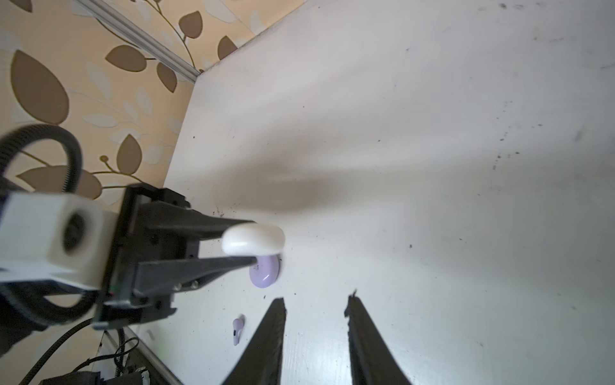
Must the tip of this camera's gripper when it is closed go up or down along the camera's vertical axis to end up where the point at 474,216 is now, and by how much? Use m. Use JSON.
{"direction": "up", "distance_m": 0.026}

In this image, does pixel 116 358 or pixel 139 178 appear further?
pixel 139 178

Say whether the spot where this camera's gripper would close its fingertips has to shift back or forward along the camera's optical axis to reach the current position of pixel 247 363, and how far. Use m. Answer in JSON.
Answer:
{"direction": "back", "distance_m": 0.034}

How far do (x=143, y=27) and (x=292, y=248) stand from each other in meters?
0.774

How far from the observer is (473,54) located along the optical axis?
0.771 feet

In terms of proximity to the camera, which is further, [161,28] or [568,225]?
[161,28]

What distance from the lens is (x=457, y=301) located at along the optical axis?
0.607ft

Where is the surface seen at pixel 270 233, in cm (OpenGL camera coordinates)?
(-3.5, -3.3, -16.6)

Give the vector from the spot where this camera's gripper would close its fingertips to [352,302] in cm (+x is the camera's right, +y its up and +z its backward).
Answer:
(1.6, 0.7, 0.7)

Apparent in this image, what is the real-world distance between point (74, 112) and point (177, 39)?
32.8 cm

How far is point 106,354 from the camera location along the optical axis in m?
0.518

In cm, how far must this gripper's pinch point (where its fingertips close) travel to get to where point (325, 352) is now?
18.5

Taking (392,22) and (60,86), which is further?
(60,86)

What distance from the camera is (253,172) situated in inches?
15.85

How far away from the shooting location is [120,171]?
0.618 metres

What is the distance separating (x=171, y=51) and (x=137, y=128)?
263 mm

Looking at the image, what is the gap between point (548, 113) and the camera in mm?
185

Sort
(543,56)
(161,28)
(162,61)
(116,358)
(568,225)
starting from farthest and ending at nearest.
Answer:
(162,61) → (161,28) → (116,358) → (543,56) → (568,225)

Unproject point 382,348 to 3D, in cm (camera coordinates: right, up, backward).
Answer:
(2.1, -4.6, -6.6)

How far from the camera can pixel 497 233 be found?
18.2 centimetres

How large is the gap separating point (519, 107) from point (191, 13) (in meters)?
0.732

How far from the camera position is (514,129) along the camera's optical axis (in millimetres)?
196

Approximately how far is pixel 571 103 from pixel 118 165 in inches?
34.99

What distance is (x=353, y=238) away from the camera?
0.832ft

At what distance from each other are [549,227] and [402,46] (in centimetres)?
25.1

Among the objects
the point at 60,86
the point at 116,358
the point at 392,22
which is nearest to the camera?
the point at 392,22

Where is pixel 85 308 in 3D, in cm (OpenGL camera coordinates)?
(-15.9, -7.9, -14.9)
